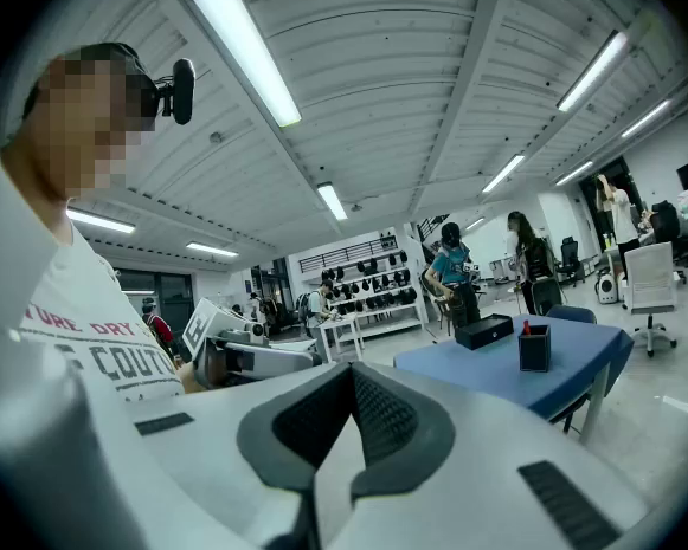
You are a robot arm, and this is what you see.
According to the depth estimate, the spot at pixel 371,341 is 11.9 feet from the camera.
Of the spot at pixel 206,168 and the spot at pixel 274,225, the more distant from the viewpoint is the spot at pixel 274,225.
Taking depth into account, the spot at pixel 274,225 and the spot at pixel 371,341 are 10.1 feet apart.
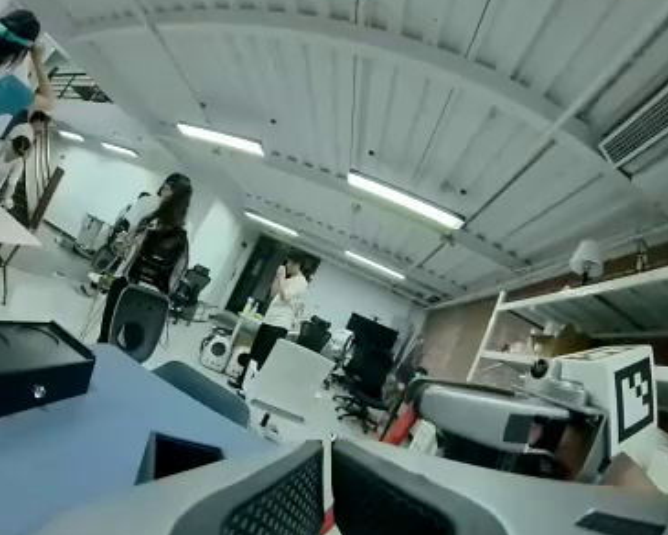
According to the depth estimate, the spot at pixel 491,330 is 6.9 feet from the camera.
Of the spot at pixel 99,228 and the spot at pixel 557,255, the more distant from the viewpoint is the spot at pixel 99,228.
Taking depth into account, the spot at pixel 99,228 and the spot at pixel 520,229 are 21.4 feet apart.
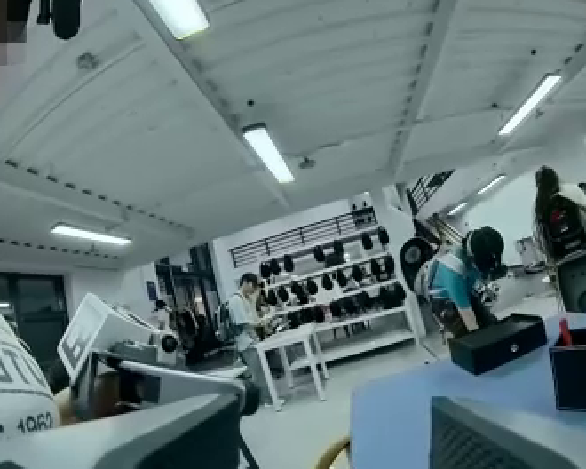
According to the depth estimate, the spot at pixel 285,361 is 11.1 feet from the camera.
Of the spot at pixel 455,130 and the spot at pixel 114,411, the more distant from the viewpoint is the spot at pixel 455,130.
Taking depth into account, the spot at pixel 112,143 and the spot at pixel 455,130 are 13.5 feet apart.
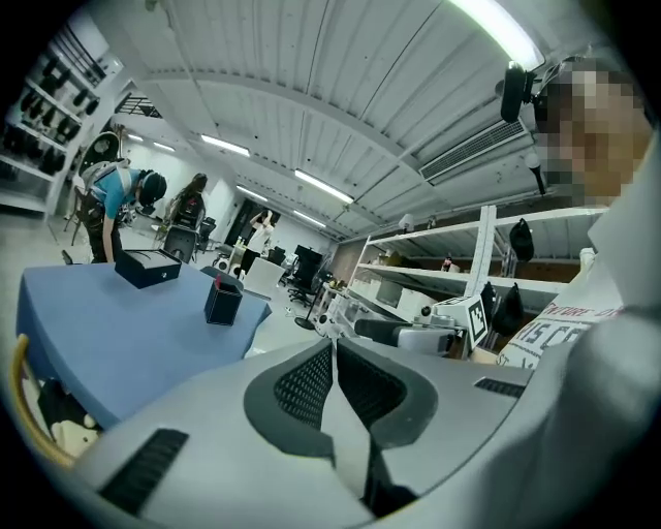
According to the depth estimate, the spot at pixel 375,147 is 5.3 feet from the camera.
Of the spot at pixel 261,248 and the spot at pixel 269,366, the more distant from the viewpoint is the spot at pixel 261,248.
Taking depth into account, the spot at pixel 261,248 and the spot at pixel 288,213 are 8.2 feet apart.
